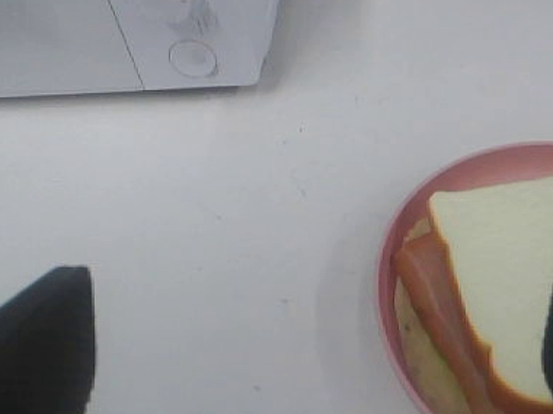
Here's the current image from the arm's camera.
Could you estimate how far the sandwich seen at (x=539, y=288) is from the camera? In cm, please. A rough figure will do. Around 38 centimeters.
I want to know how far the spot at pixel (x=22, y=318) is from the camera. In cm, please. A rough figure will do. Around 10 centimeters.
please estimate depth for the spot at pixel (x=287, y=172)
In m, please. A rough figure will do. Around 0.52 meters.
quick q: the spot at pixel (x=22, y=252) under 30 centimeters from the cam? No.
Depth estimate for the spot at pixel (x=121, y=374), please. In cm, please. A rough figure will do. Around 45 centimeters.
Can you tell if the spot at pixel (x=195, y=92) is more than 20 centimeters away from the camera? Yes.
